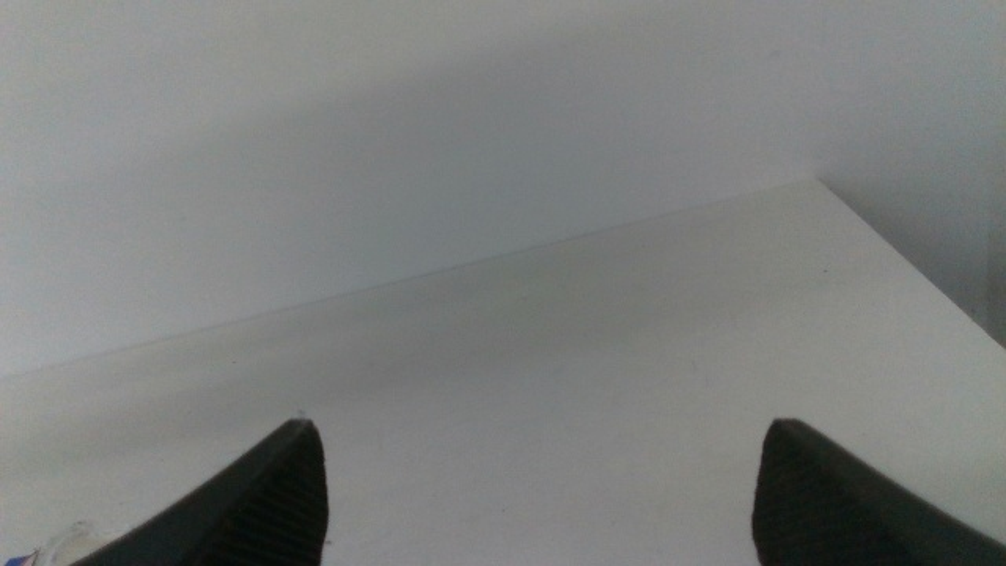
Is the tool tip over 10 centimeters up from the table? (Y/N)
Y
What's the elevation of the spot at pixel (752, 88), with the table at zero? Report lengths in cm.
9.5 centimeters
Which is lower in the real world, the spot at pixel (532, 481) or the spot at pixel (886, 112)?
The spot at pixel (532, 481)
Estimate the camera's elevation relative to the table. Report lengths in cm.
27.3 centimeters
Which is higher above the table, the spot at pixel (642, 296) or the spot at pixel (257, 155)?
The spot at pixel (257, 155)
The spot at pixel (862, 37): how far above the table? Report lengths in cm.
11.3 centimeters
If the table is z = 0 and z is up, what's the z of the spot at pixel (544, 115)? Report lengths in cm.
11.9 centimeters
